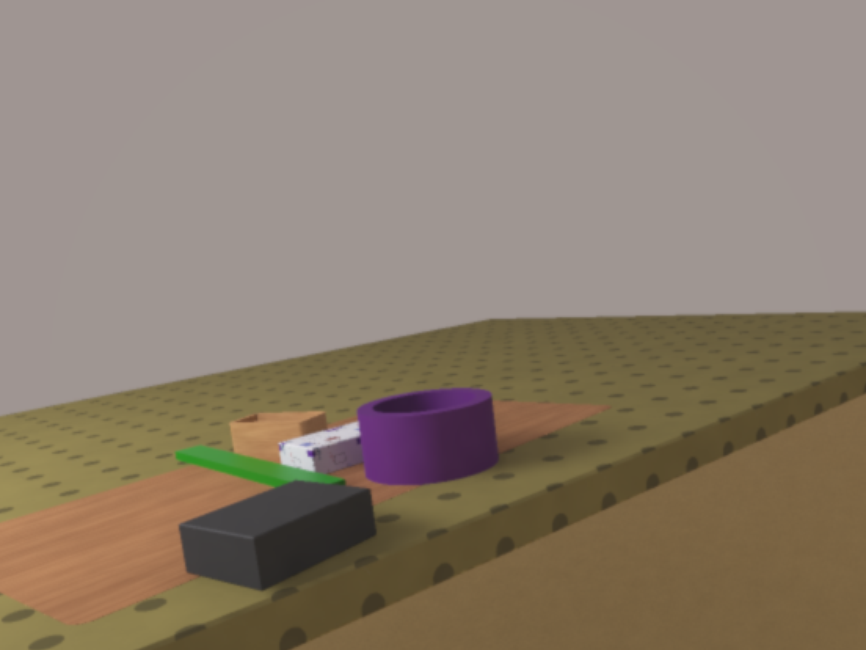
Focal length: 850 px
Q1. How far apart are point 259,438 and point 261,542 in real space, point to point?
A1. 30.0 centimetres.

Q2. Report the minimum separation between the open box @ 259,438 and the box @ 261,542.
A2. 17.6 centimetres.

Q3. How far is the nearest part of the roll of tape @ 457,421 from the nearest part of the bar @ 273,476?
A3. 2.1 centimetres.

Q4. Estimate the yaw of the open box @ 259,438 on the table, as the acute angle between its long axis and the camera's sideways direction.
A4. 25 degrees.

